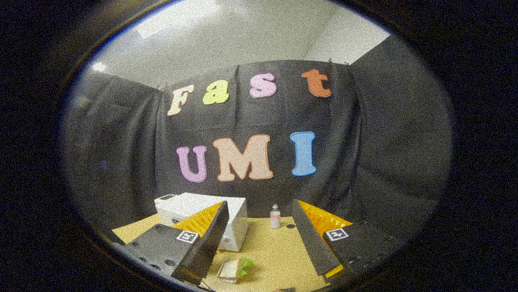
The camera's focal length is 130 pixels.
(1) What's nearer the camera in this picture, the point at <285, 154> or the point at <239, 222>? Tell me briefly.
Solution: The point at <239, 222>.
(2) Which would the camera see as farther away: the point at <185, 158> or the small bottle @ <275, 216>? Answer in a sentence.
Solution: That's the point at <185, 158>.
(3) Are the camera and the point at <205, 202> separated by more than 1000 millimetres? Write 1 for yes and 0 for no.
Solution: 0
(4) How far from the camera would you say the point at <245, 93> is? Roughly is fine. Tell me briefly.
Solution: Close to 851 millimetres.
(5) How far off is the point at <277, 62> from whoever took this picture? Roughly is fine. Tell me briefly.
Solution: Roughly 817 millimetres.
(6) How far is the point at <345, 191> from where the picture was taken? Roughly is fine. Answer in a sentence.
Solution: That's 742 millimetres.
